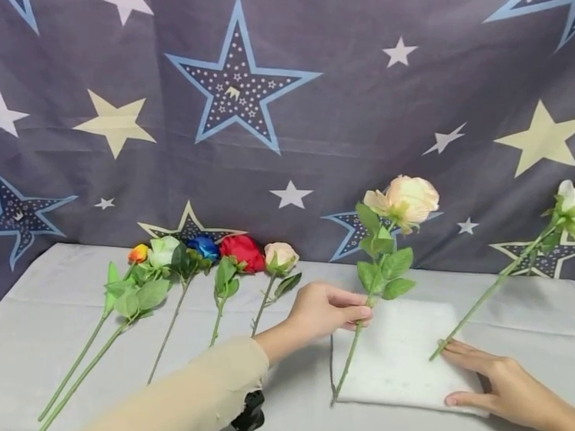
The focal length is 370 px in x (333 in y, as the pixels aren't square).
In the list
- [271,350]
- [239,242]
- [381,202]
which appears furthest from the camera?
[239,242]

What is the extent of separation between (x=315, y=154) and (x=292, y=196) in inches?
3.77

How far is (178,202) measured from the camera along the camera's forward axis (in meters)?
0.613

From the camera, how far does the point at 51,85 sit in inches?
19.35

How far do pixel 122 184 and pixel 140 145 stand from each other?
9.5 centimetres

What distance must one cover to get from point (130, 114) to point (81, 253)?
325 mm

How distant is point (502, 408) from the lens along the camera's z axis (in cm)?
43.4

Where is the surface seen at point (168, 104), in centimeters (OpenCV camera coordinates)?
(-16.6, -17.1, 51.7)

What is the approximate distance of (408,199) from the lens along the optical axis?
0.486 metres

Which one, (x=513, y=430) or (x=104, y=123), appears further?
(x=104, y=123)

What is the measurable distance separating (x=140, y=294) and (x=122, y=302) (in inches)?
1.22

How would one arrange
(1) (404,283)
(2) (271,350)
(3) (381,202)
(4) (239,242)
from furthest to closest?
1. (4) (239,242)
2. (3) (381,202)
3. (1) (404,283)
4. (2) (271,350)

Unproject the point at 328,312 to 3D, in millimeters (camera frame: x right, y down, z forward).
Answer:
(48, 126, 433)

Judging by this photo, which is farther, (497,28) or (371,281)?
(371,281)

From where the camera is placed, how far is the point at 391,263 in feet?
1.629

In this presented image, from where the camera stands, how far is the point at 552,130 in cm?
52.2

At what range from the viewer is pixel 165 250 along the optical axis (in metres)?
0.630

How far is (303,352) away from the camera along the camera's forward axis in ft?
1.725

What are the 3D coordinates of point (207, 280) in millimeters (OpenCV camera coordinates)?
(-137, 124, 627)

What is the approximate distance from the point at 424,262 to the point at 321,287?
31.3 cm

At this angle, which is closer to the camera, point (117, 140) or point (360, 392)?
point (360, 392)

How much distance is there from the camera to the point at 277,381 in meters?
0.488

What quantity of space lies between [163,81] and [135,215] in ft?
0.896
